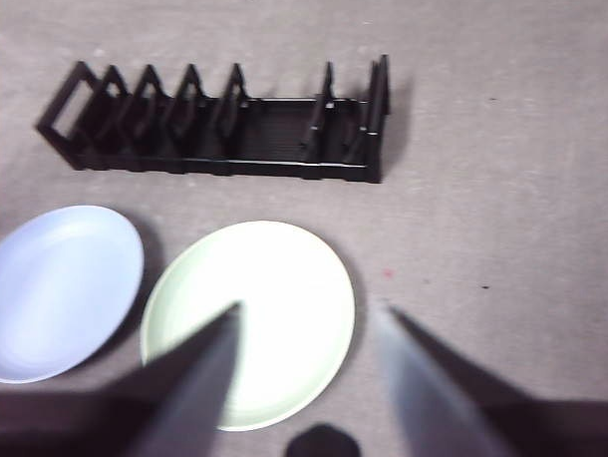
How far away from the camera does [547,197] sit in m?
0.452

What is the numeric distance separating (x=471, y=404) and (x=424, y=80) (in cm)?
55.3

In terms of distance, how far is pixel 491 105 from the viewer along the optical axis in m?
0.527

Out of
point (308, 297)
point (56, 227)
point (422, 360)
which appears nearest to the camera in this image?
point (422, 360)

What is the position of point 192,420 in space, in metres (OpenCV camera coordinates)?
(-0.022, 0.038, 0.090)

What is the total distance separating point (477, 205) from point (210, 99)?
1.182ft

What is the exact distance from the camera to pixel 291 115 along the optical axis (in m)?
0.569

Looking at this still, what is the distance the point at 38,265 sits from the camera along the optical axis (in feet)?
1.714

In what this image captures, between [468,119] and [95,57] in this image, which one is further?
[95,57]

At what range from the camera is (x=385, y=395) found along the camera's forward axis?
385 mm

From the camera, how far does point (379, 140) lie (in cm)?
46.2

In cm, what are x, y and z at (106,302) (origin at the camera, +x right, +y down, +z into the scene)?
(-20.8, 7.8, 48.1)

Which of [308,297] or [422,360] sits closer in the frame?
[422,360]

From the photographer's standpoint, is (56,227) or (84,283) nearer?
(84,283)

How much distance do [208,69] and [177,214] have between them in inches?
9.95

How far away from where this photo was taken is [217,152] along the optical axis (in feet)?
1.750

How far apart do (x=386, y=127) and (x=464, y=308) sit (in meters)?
0.242

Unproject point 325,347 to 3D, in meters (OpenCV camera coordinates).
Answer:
(0.020, 0.110, 0.415)

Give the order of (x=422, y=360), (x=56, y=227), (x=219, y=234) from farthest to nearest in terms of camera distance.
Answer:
(x=56, y=227) > (x=219, y=234) > (x=422, y=360)

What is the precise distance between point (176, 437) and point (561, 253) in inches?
16.87

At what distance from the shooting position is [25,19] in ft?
2.715

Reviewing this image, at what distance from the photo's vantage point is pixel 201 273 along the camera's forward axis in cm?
47.9

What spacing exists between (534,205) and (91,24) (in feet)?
2.483
